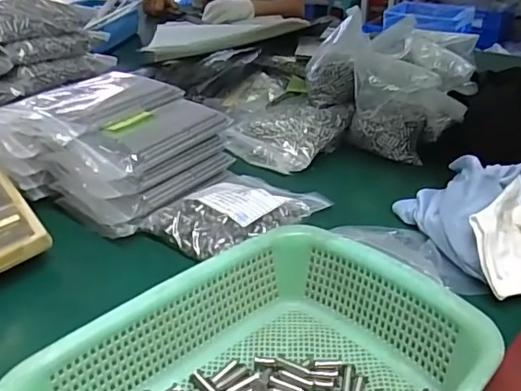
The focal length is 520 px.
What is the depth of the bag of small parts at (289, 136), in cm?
78.9
